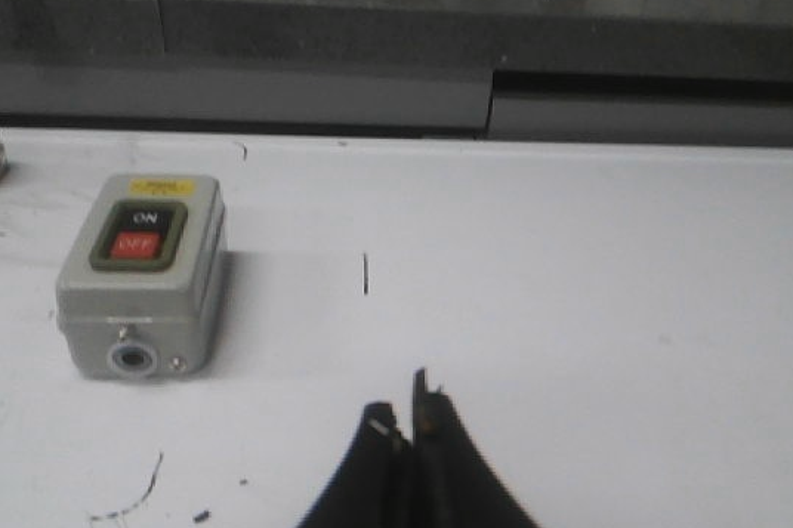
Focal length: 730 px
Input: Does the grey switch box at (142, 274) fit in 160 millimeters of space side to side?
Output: Yes
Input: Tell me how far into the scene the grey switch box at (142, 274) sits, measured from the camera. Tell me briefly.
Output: Roughly 303 millimeters.
